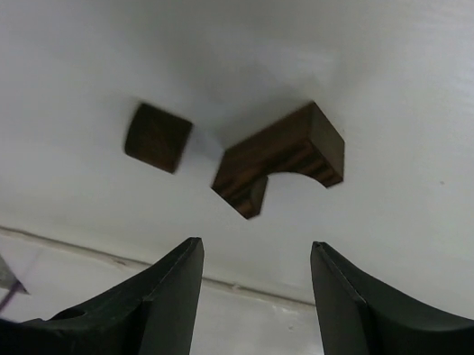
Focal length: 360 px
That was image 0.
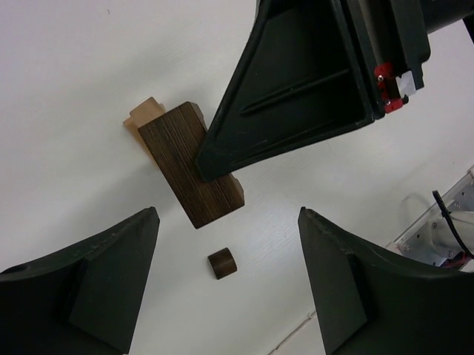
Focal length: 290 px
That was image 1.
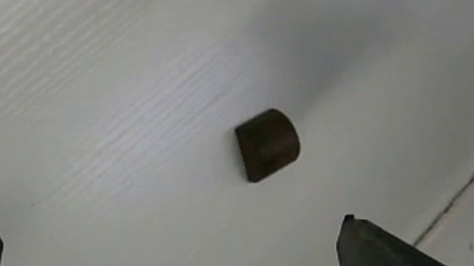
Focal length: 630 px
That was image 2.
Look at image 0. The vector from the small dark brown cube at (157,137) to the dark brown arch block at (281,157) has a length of 6.9cm.
